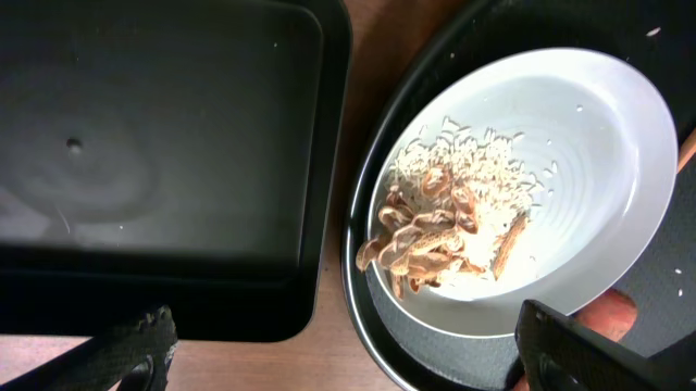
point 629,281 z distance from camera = 10.6 inches
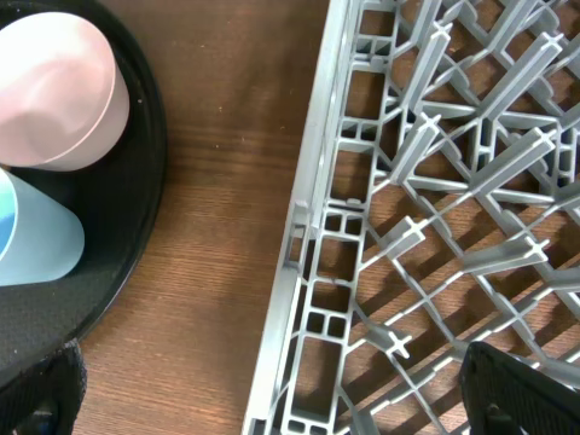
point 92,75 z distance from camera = 11.9 inches
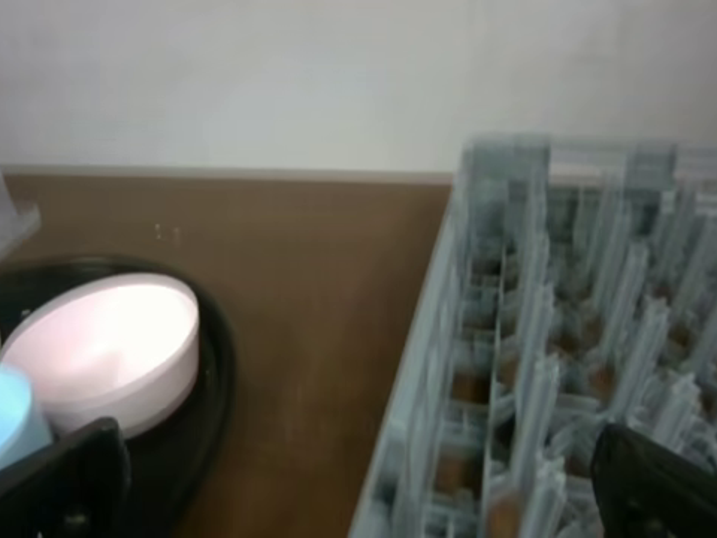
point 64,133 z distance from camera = 26.2 inches
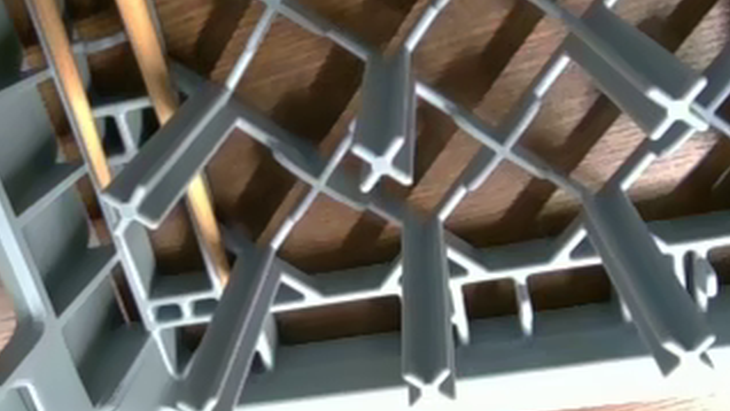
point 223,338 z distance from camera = 7.2 inches
